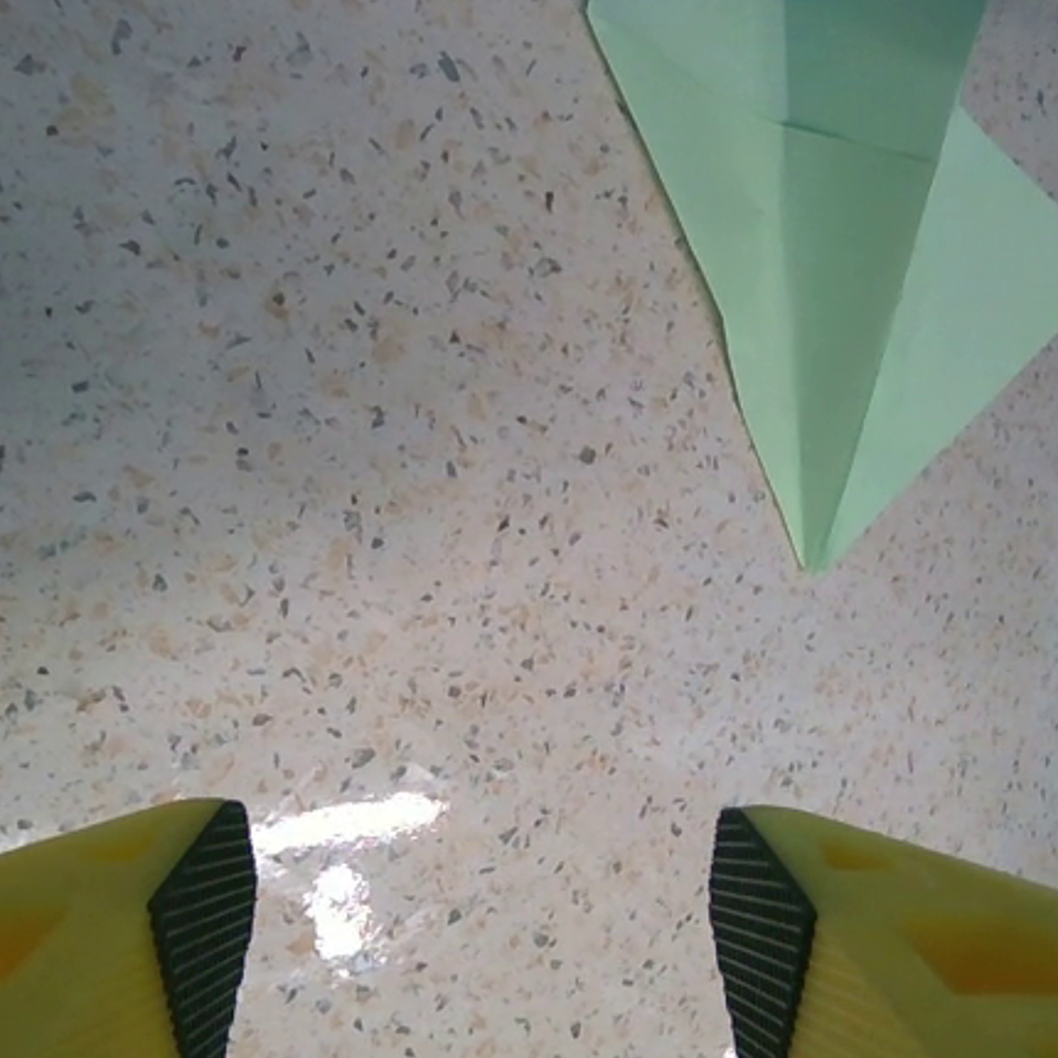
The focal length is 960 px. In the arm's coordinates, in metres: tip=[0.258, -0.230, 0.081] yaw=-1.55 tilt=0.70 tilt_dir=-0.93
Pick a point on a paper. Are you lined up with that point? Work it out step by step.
Paper: at (889, 269)
Spot straight below the gripper: (231, 675)
Error right in the image ~ 0.165 m
Error up in the image ~ 0.077 m
Image right, in the arm's axes = (cos(yaw), sin(yaw)) = (cos(-1.55), sin(-1.55)) = (0.021, -1.000)
Image up, in the arm's axes = (-sin(yaw), cos(yaw)) = (1.000, 0.021)
Move = error right * image right + error up * image up = 0.165 * (0.021, -1.000) + 0.077 * (1.000, 0.021) = (0.080, -0.163) m
New position = tip + move = (0.258, -0.230) + (0.080, -0.163) = (0.338, -0.393) m
Distance to move = sqrt(0.080**2 + (-0.163)**2) = 0.182 m
Lined up (within 0.02 m)? 0.182 >= 0.02, so no
